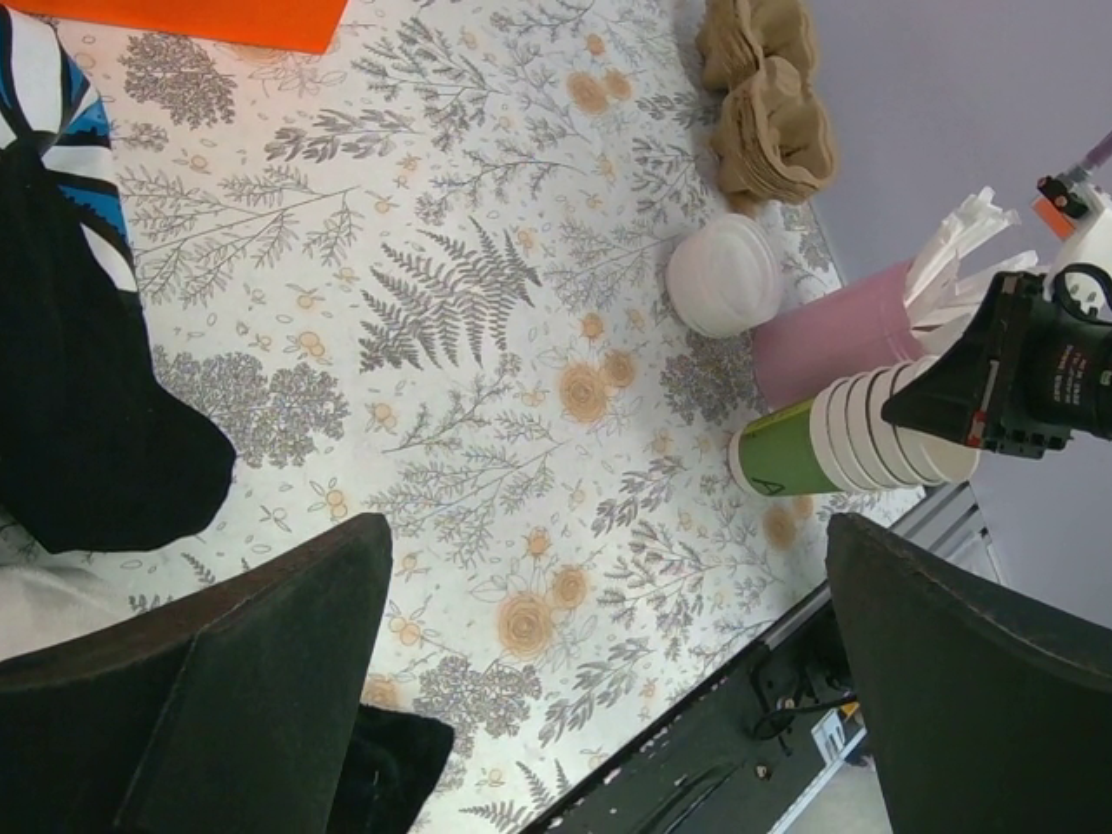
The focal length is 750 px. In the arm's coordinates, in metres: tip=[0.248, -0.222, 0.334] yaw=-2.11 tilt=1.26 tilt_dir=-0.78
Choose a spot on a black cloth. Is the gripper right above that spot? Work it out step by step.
Black cloth: pixel (37, 426)
Spot straight below the gripper: (257, 606)
Error right in the picture ≈ -0.106 m
Error up in the picture ≈ 0.060 m
Picture right, in the arm's axes = (cos(yaw), sin(yaw)) = (cos(-2.11), sin(-2.11)) = (-0.513, -0.858)
Picture up, in the arm's axes = (-sin(yaw), cos(yaw)) = (0.858, -0.513)
Move = error right * picture right + error up * picture up = -0.106 * (-0.513, -0.858) + 0.060 * (0.858, -0.513) = (0.106, 0.060) m
Target = tip + move = (0.248, -0.222) + (0.106, 0.060) = (0.354, -0.162) m
Length of the move = sqrt(0.106^2 + 0.060^2) = 0.122 m
Lined up (within 0.02 m)? 0.122 >= 0.02, so no
